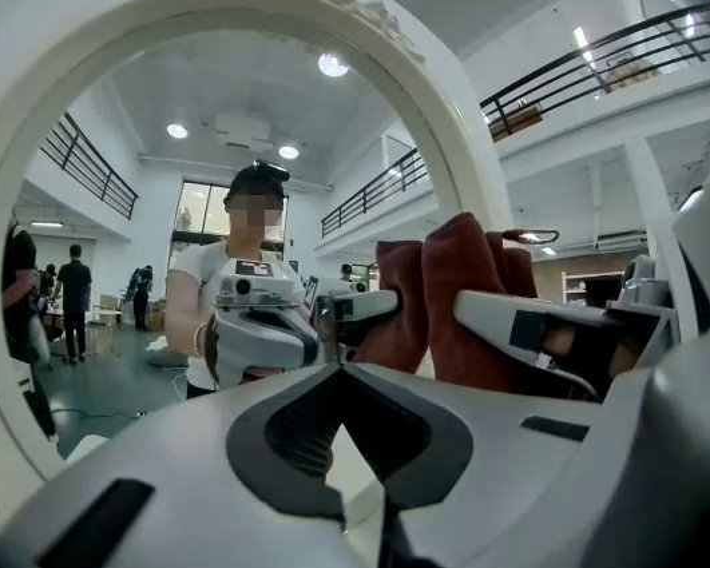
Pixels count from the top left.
Is the point at x=360, y=372 or the point at x=412, y=118 the nearer one?
Options: the point at x=360, y=372 | the point at x=412, y=118

the point at x=360, y=372

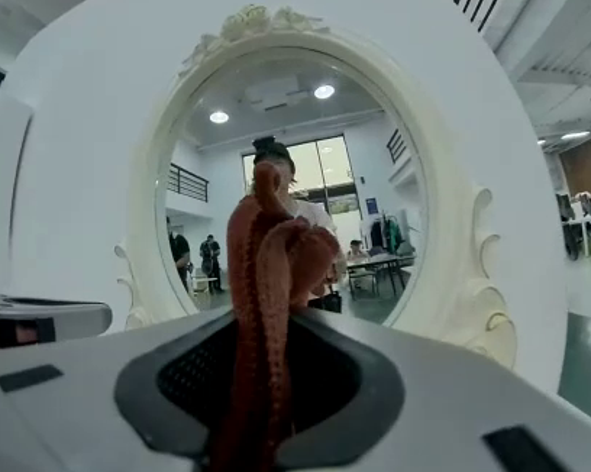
Is the point at x=426, y=330 or the point at x=262, y=222 the nearer one?
Options: the point at x=262, y=222 | the point at x=426, y=330

the point at x=262, y=222

